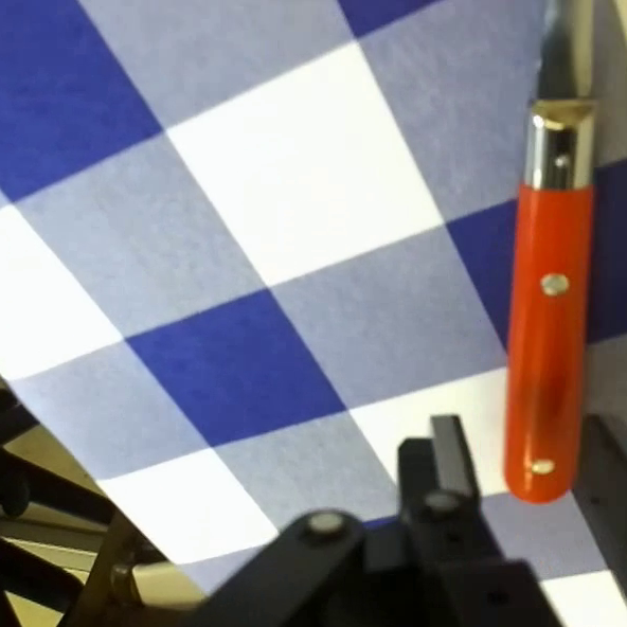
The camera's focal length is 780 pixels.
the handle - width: 0.016 m.
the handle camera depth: 0.164 m.
